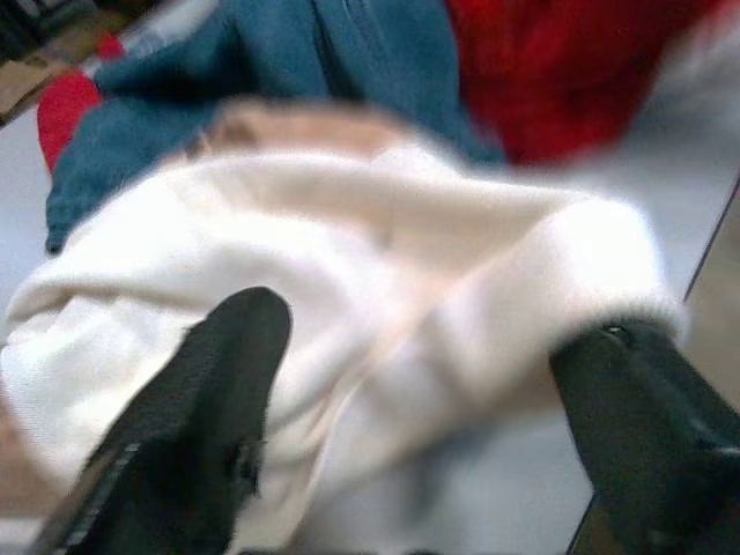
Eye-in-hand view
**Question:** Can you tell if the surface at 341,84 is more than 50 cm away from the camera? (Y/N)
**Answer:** N.

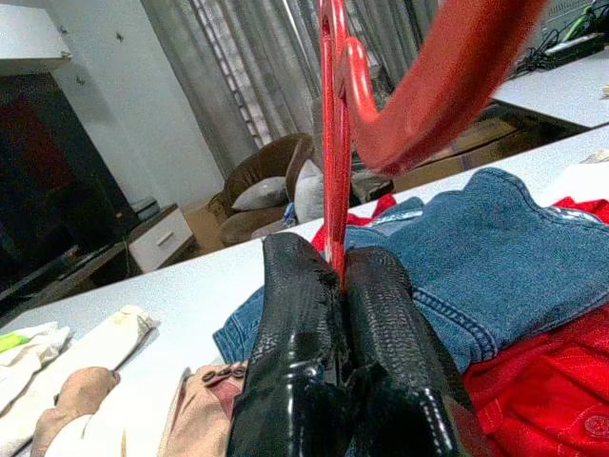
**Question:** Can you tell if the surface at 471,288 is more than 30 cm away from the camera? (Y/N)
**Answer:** N.

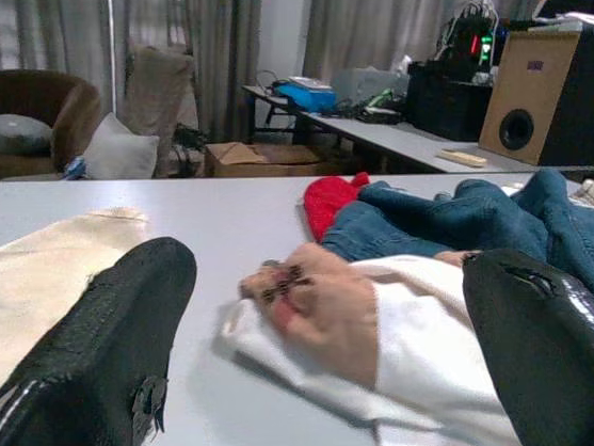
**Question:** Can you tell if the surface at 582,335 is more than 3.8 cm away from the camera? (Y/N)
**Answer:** Y.

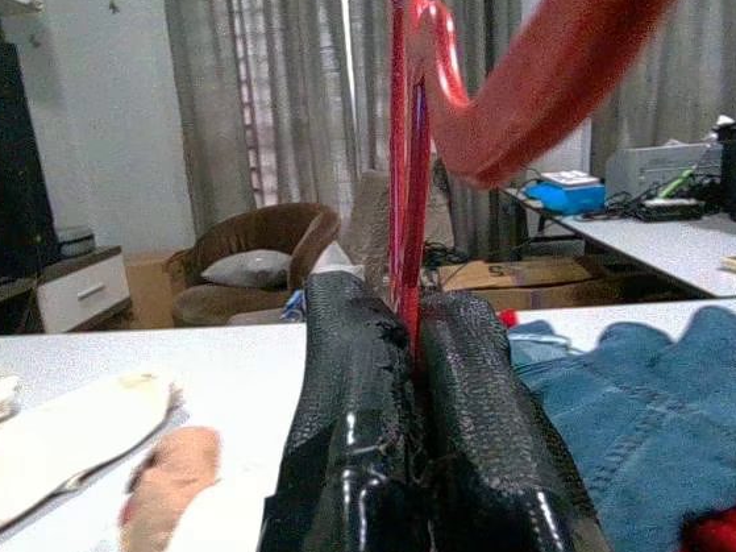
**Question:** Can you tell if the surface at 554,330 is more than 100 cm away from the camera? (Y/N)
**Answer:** N.

